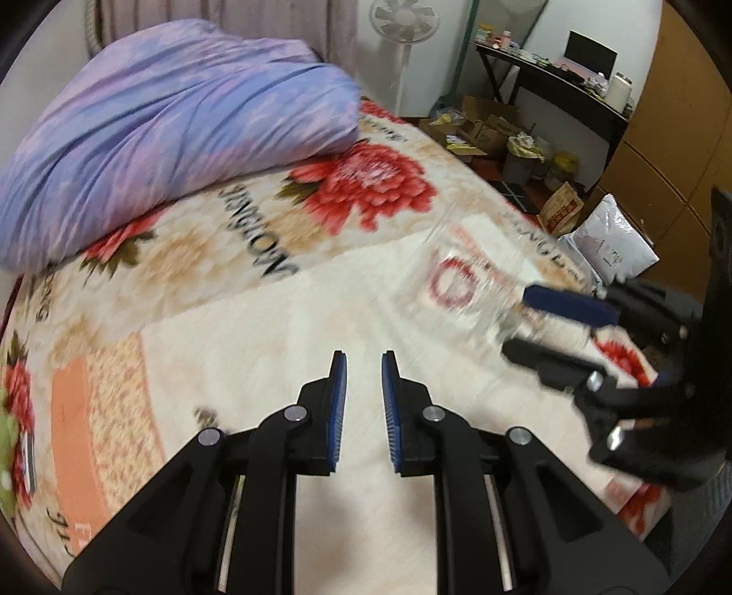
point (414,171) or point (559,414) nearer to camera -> point (559,414)
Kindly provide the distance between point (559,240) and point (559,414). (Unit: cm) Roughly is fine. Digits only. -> 112
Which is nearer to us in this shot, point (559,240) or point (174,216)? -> point (174,216)
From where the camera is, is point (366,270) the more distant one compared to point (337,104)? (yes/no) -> No.
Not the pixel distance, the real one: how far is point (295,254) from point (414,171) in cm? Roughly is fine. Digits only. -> 31
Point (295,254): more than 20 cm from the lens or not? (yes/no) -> Yes.
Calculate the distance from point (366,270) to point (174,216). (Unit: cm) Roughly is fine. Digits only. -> 35
